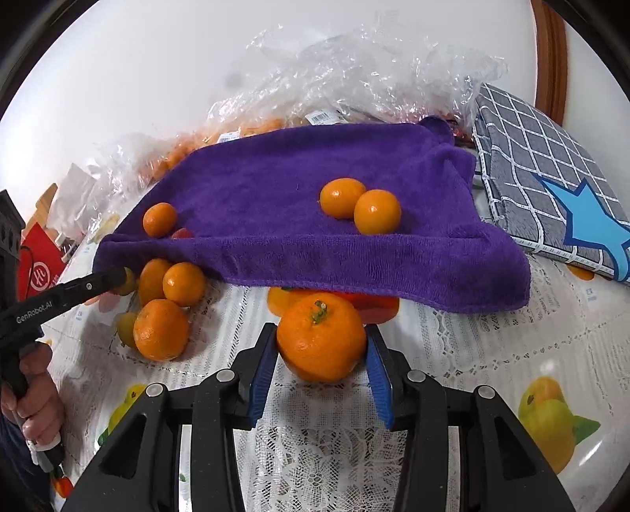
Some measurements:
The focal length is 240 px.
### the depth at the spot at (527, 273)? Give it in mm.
108 mm

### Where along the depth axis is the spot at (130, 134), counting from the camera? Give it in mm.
286 mm

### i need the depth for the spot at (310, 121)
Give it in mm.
297 mm

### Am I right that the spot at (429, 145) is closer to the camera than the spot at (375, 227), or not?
no

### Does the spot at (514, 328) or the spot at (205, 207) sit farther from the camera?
the spot at (205, 207)

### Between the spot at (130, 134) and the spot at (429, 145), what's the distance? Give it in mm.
470 mm

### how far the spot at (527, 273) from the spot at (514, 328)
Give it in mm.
35 mm

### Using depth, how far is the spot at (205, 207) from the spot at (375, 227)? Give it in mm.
186 mm

